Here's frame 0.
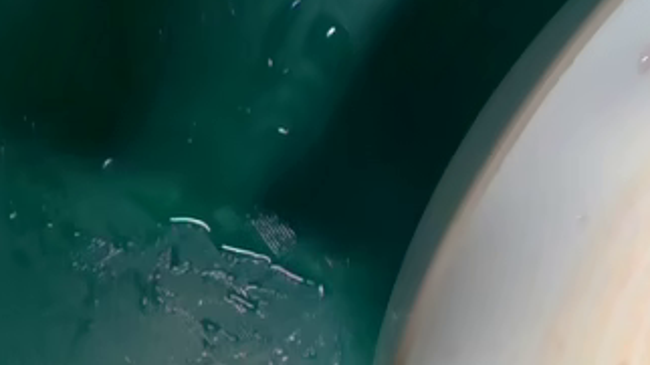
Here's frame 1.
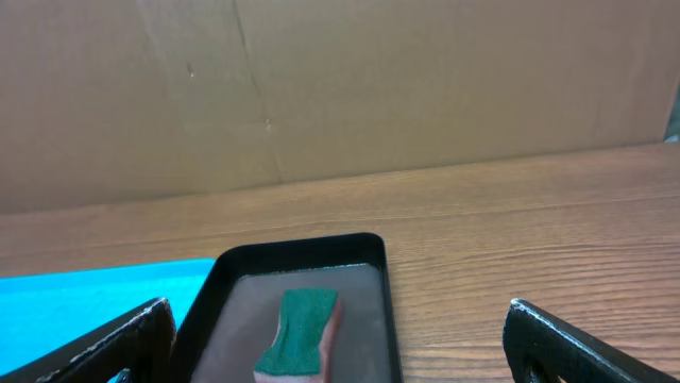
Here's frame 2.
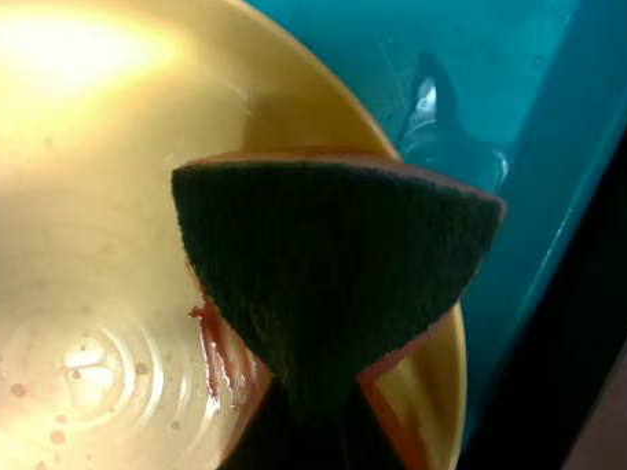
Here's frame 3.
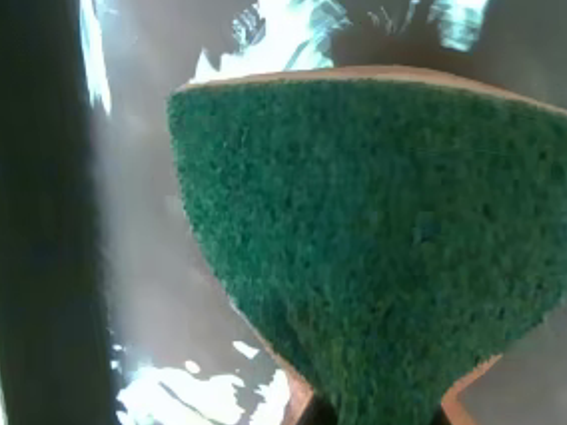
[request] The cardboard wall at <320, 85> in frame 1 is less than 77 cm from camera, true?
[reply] yes
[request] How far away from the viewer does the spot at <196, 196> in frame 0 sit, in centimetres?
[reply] 11.0 cm
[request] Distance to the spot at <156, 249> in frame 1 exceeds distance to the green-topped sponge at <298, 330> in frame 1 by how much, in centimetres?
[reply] 21.9 cm
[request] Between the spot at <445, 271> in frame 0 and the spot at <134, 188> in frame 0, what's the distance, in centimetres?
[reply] 5.3 cm
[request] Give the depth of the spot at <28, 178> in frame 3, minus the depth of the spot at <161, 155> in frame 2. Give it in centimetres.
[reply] 5.2 cm
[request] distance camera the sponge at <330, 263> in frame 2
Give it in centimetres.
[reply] 7.3 cm
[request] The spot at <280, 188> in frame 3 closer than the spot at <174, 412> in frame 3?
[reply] yes
